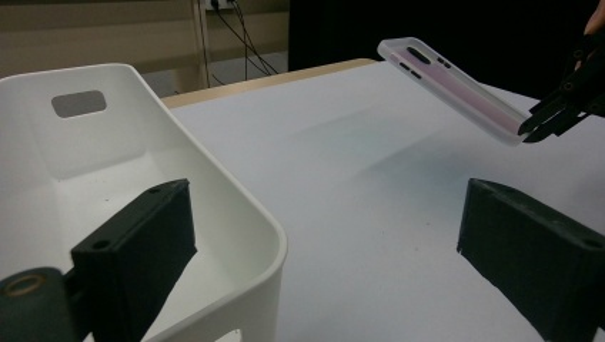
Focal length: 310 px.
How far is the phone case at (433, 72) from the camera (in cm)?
27.7
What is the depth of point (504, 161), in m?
0.363
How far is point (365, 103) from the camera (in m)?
0.481
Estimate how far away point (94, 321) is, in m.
0.061
